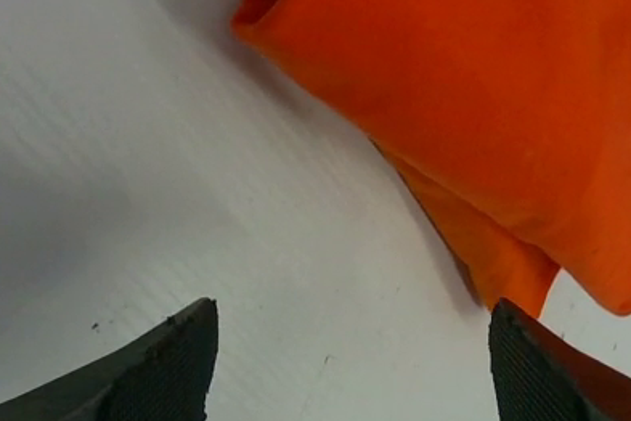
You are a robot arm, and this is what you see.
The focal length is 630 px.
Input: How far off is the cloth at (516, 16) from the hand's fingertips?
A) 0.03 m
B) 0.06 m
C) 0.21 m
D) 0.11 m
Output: D
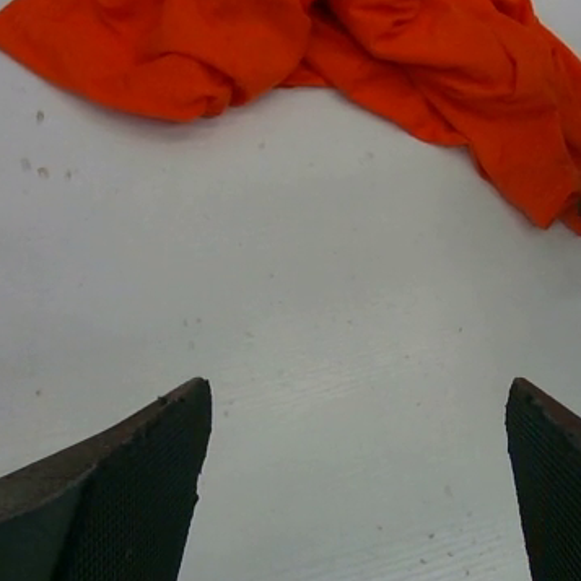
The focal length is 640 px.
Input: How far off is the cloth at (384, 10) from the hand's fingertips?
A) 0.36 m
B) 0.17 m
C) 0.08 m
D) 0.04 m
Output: A
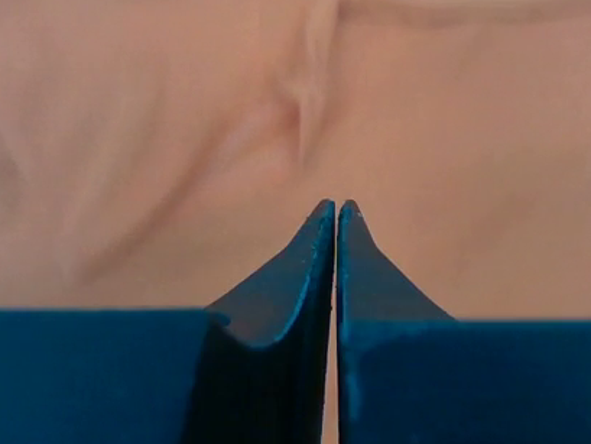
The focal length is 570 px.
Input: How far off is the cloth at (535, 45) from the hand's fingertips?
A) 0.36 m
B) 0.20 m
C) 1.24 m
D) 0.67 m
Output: B
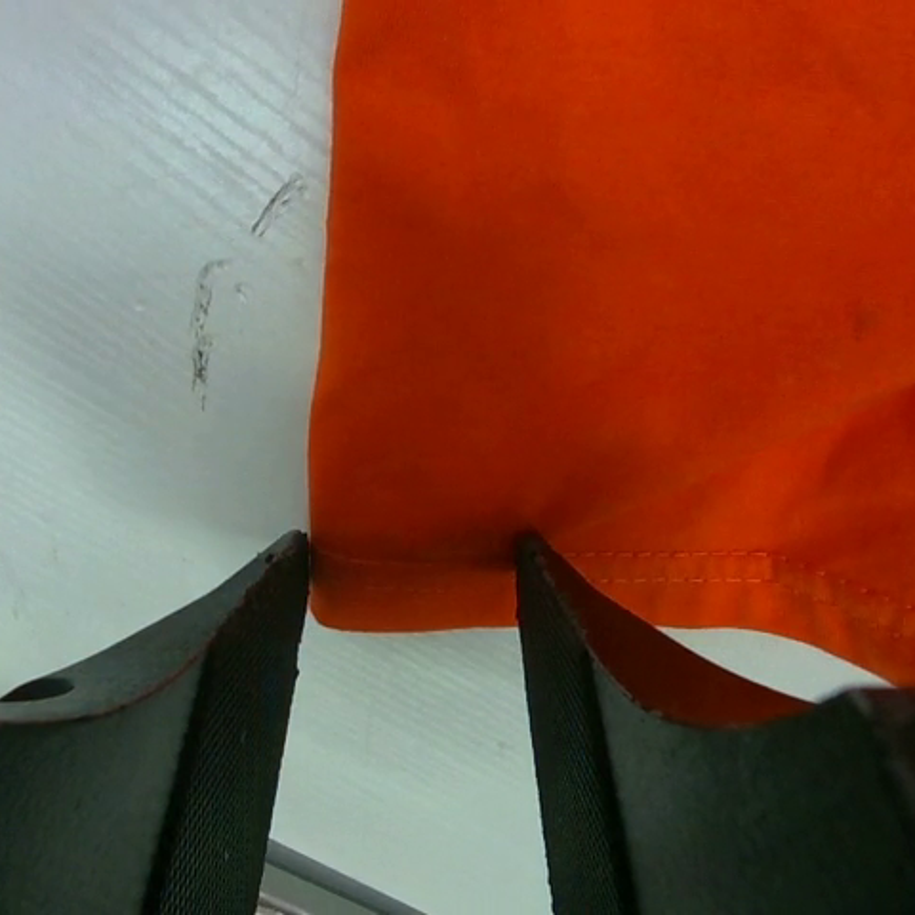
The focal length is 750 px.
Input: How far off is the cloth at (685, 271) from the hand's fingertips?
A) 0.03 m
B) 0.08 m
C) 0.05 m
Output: B
